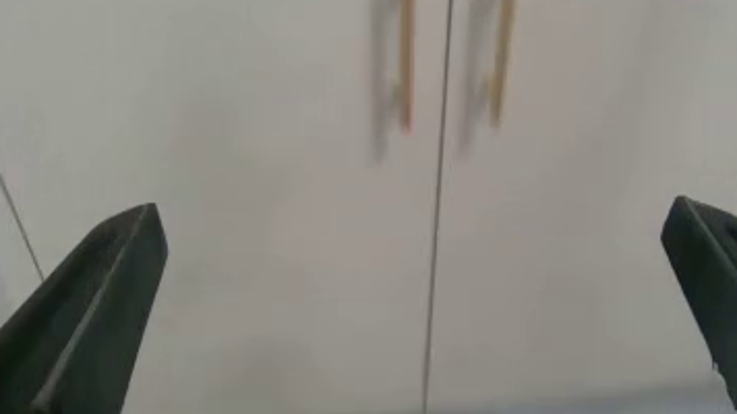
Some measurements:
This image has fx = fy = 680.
### i need the depth for the surface at (292,208)
Answer in inches. Just the number.
25.2

### Depth estimate for the surface at (404,25), please. Answer in inches. Just the number.
21.5

### Where along the depth axis is the surface at (205,170), counting from the camera, in inches? Just the number.
23.7

### please estimate depth for the surface at (259,357)
Answer in inches. Just the number.
29.5

### The surface at (268,237) farther than the surface at (309,67) by, in inches? Just the number.
3.7

### how far away is the surface at (315,139) from the camera in this shot
Answer in inches. Just the number.
23.7

### What is the direct line distance between the surface at (259,357) and the surface at (292,208), in inches? Just the number.
8.1

